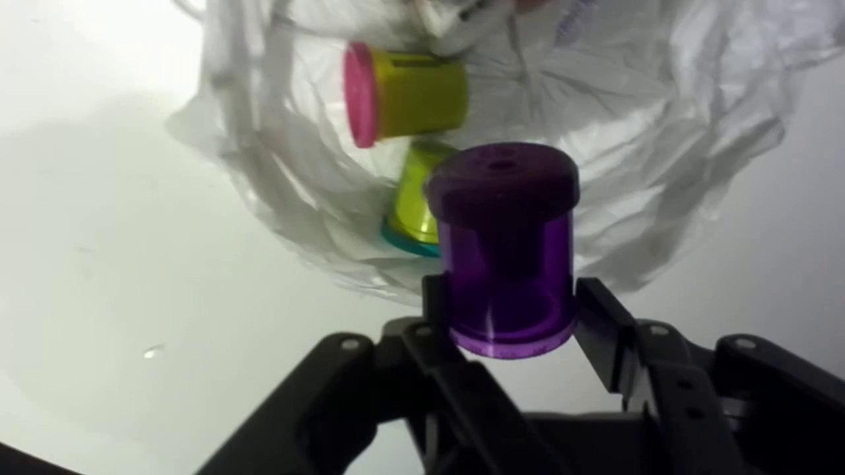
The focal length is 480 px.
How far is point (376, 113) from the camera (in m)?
0.223
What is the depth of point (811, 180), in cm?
36.9
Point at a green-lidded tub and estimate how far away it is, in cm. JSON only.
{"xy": [415, 204], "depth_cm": 25.4}
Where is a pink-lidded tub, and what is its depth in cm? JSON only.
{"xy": [420, 96], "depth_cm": 22.9}
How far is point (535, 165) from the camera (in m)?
0.149
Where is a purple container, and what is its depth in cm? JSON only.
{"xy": [504, 250], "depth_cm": 14.5}
